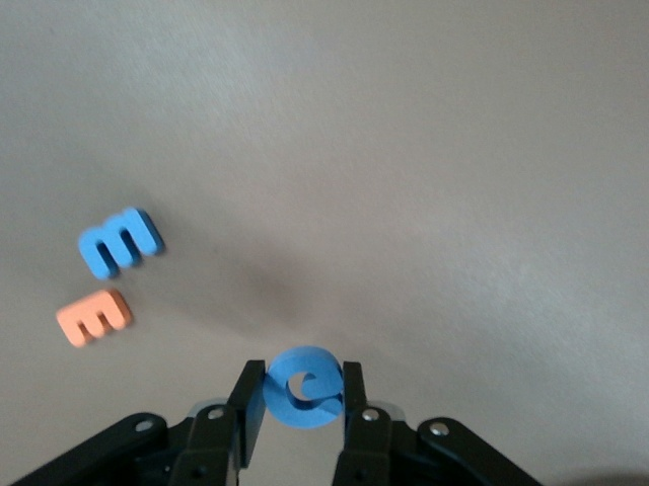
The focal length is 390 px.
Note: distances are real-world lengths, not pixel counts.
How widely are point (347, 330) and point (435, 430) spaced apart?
4.09 inches

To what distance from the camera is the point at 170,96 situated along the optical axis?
0.627ft

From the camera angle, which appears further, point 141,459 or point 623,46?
point 623,46

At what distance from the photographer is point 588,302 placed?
0.211 meters

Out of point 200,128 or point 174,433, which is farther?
point 200,128

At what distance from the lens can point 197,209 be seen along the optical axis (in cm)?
19.9

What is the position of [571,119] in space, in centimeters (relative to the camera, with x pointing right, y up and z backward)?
(12.3, 6.4, -19.7)

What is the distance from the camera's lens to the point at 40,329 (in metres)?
0.207

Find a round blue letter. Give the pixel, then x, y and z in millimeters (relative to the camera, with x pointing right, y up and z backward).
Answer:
[302, 387], at (-9, -53, -147)

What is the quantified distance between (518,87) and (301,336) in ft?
0.552

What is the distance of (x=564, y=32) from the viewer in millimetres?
191

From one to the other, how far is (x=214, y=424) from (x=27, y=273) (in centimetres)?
15.8

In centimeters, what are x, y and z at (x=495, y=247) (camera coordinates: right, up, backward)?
(8.8, 0.0, -20.6)

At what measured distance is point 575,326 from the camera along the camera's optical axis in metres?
0.213

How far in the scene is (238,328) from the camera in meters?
0.209

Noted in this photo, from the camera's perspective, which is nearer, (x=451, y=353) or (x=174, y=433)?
(x=174, y=433)

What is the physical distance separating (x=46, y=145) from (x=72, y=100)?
0.026m

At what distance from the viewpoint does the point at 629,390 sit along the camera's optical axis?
0.720ft
